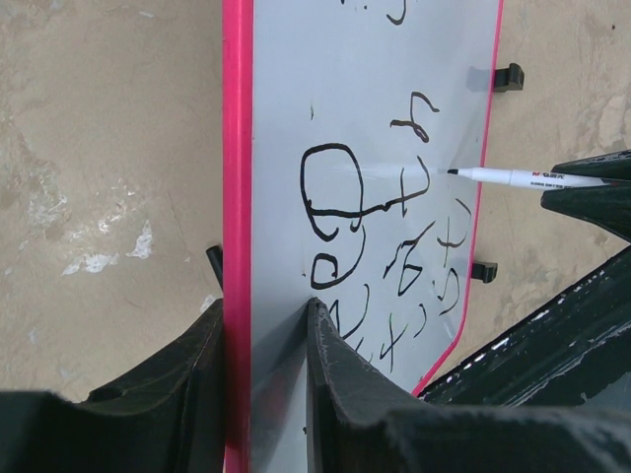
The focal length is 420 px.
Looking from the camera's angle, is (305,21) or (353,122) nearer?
(305,21)

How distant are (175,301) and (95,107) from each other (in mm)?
151

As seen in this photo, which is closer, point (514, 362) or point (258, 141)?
point (258, 141)

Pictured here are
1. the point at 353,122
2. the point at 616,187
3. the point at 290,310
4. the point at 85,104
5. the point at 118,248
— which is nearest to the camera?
the point at 290,310

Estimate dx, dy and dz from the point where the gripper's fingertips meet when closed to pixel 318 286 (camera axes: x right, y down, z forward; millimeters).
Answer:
(17, -8, 3)

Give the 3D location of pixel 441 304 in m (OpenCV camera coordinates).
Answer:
(0.085, 0.046, 0.293)

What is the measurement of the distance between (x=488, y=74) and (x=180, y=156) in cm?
22.9

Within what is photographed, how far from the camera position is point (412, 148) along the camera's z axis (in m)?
0.208

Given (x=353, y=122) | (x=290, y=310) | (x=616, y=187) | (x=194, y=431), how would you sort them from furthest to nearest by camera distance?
(x=616, y=187)
(x=353, y=122)
(x=290, y=310)
(x=194, y=431)

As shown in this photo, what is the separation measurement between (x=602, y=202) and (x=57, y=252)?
342mm

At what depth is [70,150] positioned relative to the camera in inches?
11.24

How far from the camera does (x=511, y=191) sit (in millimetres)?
373

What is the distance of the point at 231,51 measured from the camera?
4.16 inches

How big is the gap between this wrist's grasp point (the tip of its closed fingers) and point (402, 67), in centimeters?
11.9

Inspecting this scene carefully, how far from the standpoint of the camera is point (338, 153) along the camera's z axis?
151mm

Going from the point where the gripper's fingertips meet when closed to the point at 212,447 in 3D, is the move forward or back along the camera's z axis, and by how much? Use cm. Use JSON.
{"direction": "back", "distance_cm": 4.9}

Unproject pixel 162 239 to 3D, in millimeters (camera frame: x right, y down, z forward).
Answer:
(-115, 3, 312)

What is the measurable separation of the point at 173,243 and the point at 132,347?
0.293 ft

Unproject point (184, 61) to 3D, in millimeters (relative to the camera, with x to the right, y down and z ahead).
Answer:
(-92, -122, 292)

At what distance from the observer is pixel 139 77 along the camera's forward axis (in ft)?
0.941

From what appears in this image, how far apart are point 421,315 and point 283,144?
0.171 m

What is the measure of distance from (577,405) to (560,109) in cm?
28.5

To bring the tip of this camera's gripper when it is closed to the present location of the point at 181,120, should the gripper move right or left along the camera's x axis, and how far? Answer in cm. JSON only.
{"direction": "left", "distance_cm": 8.0}

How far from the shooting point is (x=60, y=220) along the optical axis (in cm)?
29.3

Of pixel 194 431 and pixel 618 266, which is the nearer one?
pixel 194 431

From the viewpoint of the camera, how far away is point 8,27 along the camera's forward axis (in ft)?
0.863

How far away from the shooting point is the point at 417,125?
20.9cm
